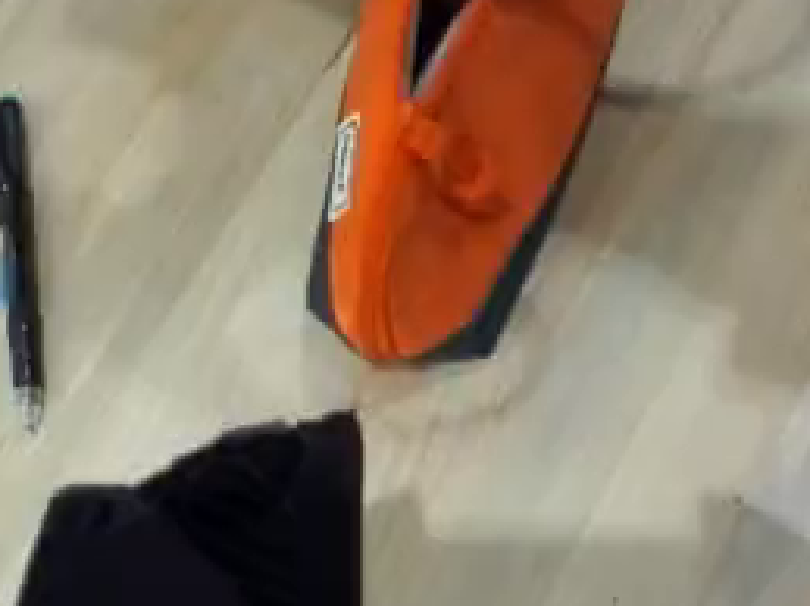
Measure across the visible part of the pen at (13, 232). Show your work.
Real size: about 14.3 cm
Edge pixels: (0, 95), (34, 431)
Size in the image = sqrt((34 - 0)^2 + (431 - 95)^2) = 338 px
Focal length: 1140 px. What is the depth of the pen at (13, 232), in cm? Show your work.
Distance from the camera = focal length * real size / size in the image = 1140 * 14.3 / 338 = 48.2 cm
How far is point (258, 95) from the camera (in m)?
0.478
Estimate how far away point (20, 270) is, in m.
0.462
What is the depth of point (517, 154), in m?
0.395
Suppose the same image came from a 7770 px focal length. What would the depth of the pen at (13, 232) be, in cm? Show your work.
Distance from the camera = focal length * real size / size in the image = 7770 * 14.3 / 338 = 328.7 cm
